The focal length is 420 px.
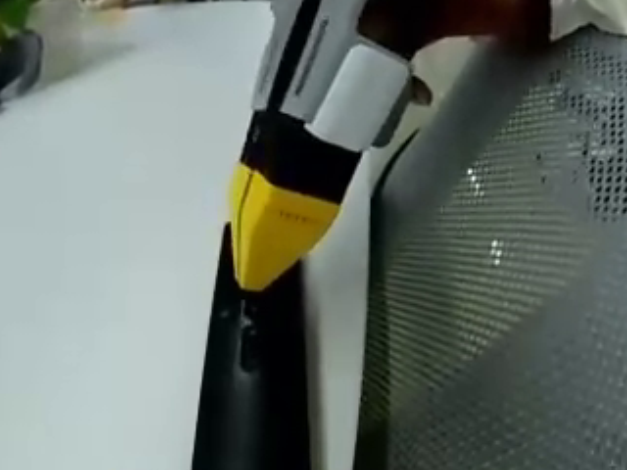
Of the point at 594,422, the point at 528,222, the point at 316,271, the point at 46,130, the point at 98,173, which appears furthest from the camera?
the point at 46,130

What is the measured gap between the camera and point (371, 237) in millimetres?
240

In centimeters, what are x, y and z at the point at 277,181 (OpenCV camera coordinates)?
(-1.2, -1.8, 13.4)

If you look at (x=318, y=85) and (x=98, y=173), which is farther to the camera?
(x=98, y=173)

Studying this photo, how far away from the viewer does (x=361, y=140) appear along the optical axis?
0.394 feet

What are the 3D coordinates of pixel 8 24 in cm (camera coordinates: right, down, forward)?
(-42.0, -32.0, 42.0)

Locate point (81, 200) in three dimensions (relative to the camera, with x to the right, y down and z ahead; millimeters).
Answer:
(-153, -25, 245)

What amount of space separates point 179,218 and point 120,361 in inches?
4.08

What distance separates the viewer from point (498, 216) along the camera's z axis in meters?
0.159

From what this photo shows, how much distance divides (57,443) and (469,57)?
0.890 ft

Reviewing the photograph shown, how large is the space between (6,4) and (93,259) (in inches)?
19.72

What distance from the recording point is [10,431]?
118mm

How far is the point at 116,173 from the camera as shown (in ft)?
0.902

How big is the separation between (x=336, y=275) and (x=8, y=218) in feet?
0.718

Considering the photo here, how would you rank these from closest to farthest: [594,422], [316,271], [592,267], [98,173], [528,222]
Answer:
[594,422] → [592,267] → [528,222] → [316,271] → [98,173]

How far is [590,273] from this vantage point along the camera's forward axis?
0.112m

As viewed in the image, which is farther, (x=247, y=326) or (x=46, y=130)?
(x=46, y=130)

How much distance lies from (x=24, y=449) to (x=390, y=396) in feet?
0.488

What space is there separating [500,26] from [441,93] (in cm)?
8.0

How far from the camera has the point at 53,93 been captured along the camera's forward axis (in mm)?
434

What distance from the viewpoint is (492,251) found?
15.4cm

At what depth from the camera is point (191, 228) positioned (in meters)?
0.230

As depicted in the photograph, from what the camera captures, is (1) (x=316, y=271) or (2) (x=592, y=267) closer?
(2) (x=592, y=267)
